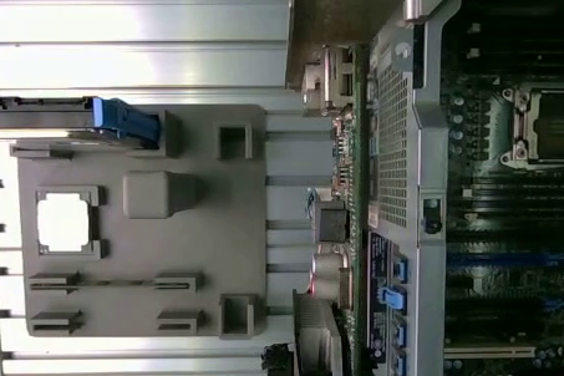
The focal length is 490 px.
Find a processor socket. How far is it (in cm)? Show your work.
Location: (559, 126)
Endpoints: (559, 84), (559, 169)
Span in pixels = 169 − 84 = 85 px
True span ≈ 7.4 cm
Depth = focal length × true span / span in pixels = 490 × 7.4 / 85 = 42.7 cm
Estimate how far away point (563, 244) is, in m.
0.432
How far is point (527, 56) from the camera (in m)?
0.415
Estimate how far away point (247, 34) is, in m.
0.428
